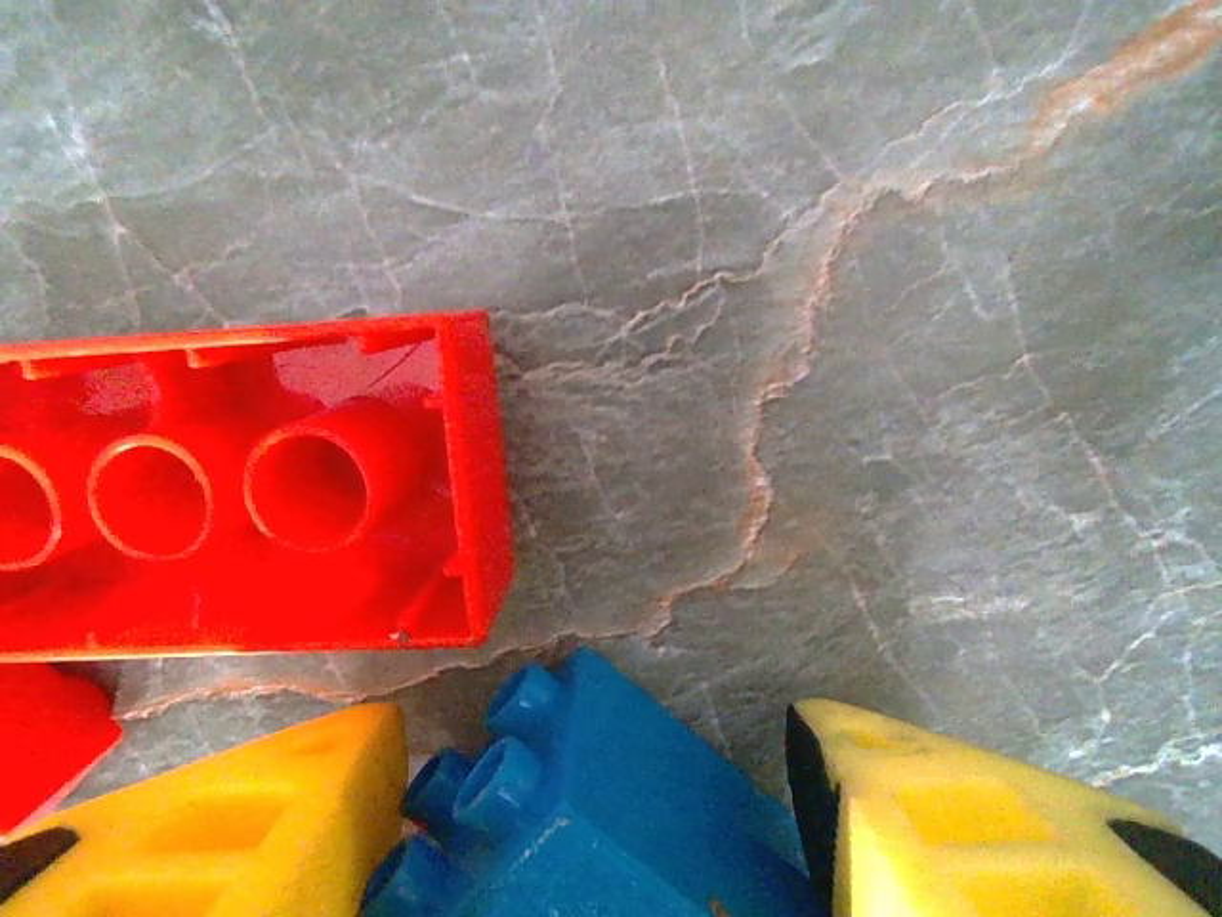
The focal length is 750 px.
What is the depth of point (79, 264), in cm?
8.9
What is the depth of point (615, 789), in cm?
7.2
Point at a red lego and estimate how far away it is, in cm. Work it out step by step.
Pixel: (287, 486)
Edge pixels: (247, 330), (257, 651)
Apparent size = √((257 − 247)² + (651 − 330)²) = 321 px
Actual size ≈ 3.1 cm
Depth = focal length × actual size ÷ apparent size = 750 × 3.1 ÷ 321 = 7.2 cm
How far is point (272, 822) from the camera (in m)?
0.070
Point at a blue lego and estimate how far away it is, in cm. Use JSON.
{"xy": [596, 810], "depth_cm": 6.6}
